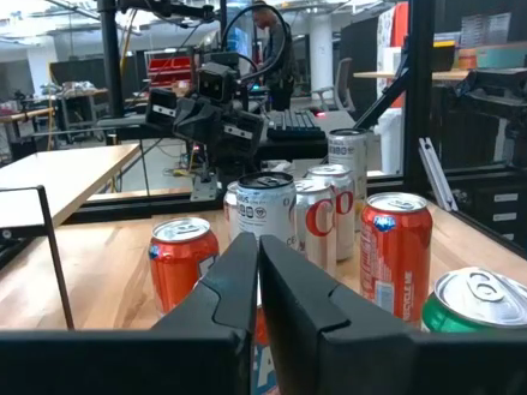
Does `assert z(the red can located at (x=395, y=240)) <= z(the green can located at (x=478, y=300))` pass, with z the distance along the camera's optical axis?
No

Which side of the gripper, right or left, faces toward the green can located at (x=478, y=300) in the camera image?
Right

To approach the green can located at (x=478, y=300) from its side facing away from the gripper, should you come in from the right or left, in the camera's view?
Right

